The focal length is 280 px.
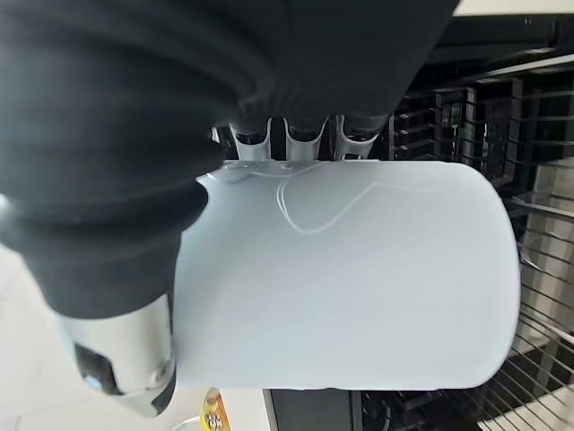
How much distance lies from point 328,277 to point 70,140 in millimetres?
75

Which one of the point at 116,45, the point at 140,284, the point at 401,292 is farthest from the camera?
the point at 401,292

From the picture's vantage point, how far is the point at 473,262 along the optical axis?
91 mm

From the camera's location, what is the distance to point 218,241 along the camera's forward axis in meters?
0.097

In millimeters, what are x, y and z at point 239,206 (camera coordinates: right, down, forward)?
(-12, -9, 101)

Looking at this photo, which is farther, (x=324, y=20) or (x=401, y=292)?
(x=401, y=292)

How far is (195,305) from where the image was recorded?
0.095 m

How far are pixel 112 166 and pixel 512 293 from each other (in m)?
0.117

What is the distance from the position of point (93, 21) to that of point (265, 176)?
0.243 ft

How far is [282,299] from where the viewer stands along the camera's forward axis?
0.304 ft

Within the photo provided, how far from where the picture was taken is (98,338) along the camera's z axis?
64 millimetres

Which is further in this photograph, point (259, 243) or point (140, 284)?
point (259, 243)

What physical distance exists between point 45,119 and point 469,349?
126mm

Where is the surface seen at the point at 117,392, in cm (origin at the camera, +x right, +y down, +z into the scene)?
(-4.1, 4.3, 7.5)

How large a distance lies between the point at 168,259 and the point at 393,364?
8.3cm

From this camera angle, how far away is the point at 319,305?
0.303ft

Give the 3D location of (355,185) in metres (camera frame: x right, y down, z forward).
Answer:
(0.030, -0.017, 0.104)

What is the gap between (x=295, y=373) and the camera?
0.100 meters

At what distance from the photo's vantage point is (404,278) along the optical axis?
91 millimetres

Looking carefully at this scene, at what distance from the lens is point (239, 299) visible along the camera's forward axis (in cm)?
9.3

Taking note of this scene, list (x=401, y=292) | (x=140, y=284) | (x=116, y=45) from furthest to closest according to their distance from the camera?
(x=401, y=292) > (x=140, y=284) > (x=116, y=45)

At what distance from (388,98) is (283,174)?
0.047 metres
